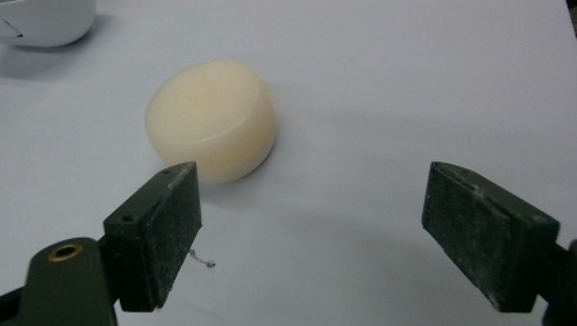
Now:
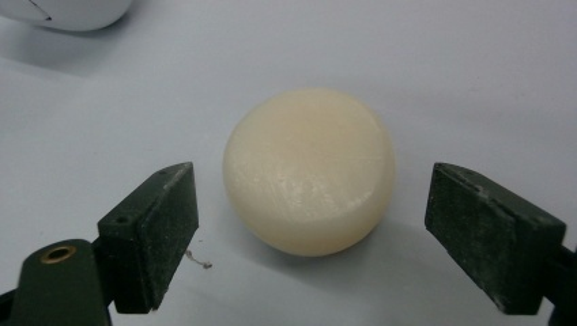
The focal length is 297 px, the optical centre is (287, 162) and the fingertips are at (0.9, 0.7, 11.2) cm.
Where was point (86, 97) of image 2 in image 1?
[53, 97]
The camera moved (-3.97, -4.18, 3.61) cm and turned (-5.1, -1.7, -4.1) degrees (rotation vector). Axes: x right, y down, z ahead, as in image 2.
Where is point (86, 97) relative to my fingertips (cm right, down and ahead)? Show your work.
Match in image 1: (53, 97)
Lens distortion: small
Corrected for the turn = (53, 97) rotated by (5.1, 1.7, 4.1) degrees = (67, 54)
Parallax in y = 54 - 97 = -43 px
Pixels from centre = 54 - 162 = -108 px
Depth = (focal length * move down - pixels from centre * move ahead) / parallax = (297 * (-4.18) - (-108) * 3.61) / (-43) = (-1241.46 - (-389.88)) / (-43) = -851.58 / (-43) = 19.8 cm
Right of the camera ≈ -13.6 cm
Down from the camera ≈ -4.4 cm
Offset = (right, down, depth) - fingertips = (-13.6, -4.4, 19.8) - (0.9, 0.7, 11.2) = (-14.5, -5.1, 8.6) cm
Would the fingertips close on that exact spot? no
